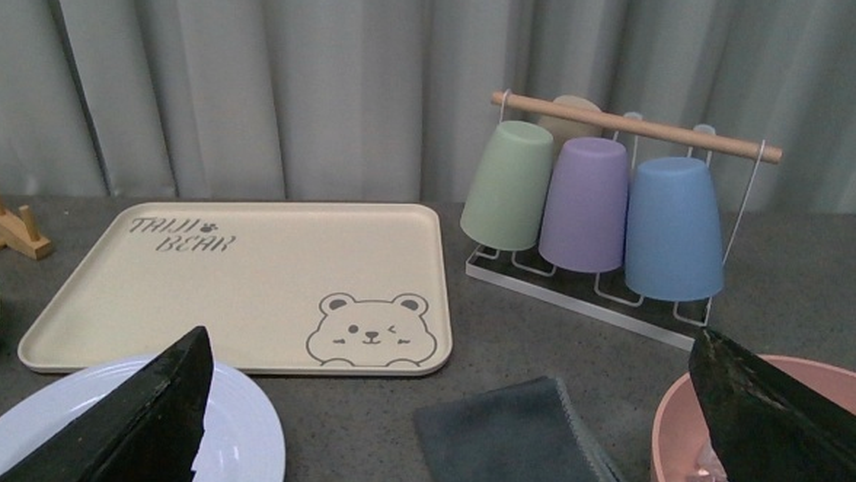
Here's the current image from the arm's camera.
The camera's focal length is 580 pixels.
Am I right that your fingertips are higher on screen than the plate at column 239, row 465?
Yes.

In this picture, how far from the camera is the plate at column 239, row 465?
38.9 centimeters.

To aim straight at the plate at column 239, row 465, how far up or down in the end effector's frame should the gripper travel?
Down by 27.4 centimeters.

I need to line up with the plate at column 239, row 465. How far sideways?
Left by 11.1 centimeters.

